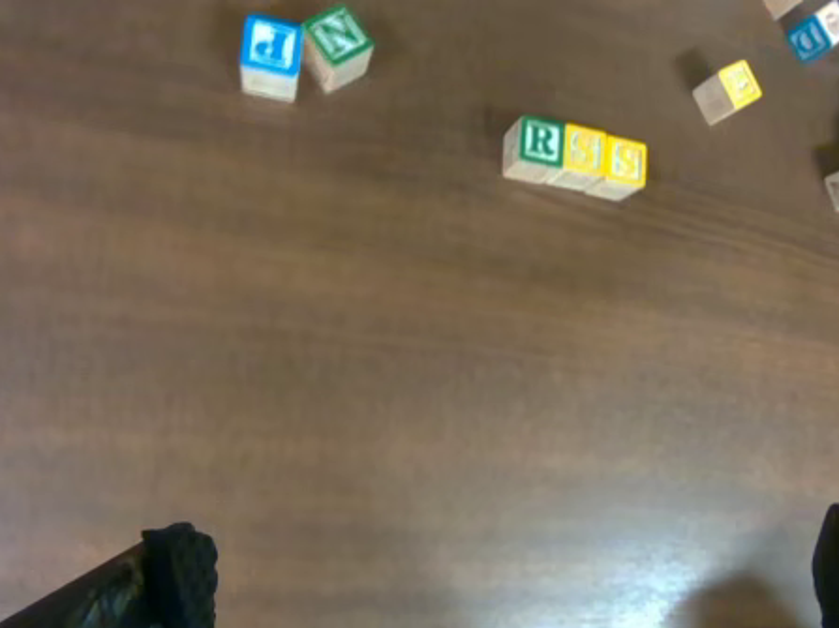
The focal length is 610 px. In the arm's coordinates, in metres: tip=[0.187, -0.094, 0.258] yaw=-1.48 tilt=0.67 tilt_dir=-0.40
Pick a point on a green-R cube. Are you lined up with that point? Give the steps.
Green-R cube: pixel (338, 44)
Going straight down, the gripper lands at: (327, 450)
Gap right in the image ≈ -0.007 m
Gap up in the image ≈ 0.230 m
Image right, in the arm's axes = (cos(yaw), sin(yaw)) = (cos(-1.48), sin(-1.48)) = (0.091, -0.996)
Image up, in the arm's axes = (-sin(yaw), cos(yaw)) = (0.996, 0.091)
Move = gap right × image right + gap up × image up = -0.007 × (0.091, -0.996) + 0.230 × (0.996, 0.091) = (0.228, 0.028) m
Target = tip + move = (0.187, -0.094) + (0.228, 0.028) = (0.415, -0.066) m
Distance to move = √(0.228² + 0.028²) = 0.230 m
Lined up (within 0.02 m)? 0.230 ≥ 0.02, so no
